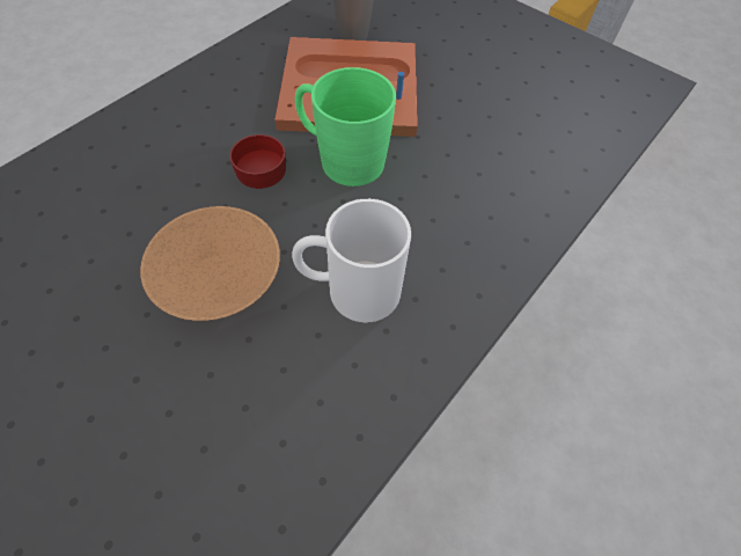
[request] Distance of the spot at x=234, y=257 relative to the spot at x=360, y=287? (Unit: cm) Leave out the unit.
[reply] 18.1
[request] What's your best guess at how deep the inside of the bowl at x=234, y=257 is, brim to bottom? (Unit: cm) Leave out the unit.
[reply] 3.6
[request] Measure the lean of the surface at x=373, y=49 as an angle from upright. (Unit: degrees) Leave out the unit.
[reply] 90
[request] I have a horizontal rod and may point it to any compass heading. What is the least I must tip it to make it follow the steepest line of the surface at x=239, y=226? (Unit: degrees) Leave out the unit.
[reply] 44
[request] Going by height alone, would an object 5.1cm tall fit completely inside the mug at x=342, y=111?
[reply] Yes
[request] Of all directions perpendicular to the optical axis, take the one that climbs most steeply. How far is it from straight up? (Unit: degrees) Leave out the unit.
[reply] 59
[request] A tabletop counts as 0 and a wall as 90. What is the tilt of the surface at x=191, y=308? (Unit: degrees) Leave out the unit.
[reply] 43
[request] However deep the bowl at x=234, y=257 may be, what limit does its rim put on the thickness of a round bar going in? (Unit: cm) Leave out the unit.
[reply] 14.0
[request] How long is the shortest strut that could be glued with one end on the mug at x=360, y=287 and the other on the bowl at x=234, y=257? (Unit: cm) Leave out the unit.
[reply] 2.0
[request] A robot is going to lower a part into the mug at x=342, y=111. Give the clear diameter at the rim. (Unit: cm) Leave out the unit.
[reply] 9.1
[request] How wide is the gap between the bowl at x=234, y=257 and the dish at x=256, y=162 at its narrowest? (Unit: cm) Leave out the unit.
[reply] 6.3
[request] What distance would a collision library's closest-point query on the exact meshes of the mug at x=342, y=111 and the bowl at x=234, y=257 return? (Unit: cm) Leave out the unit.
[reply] 11.9
